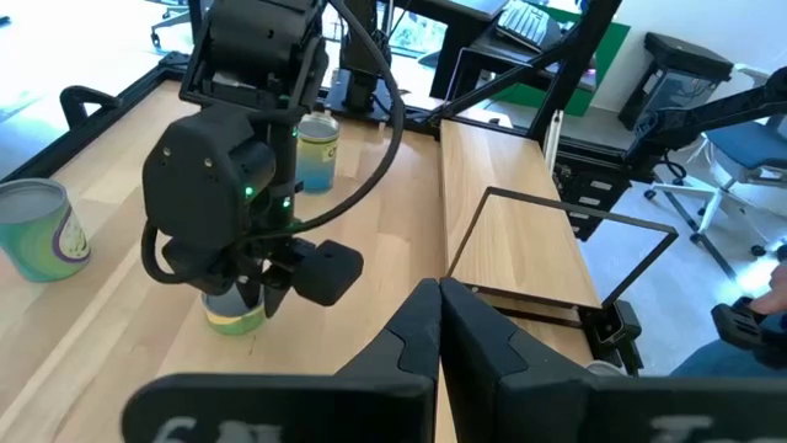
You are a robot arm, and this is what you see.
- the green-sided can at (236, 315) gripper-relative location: left: 17 centimetres / down: 16 centimetres / forward: 24 centimetres
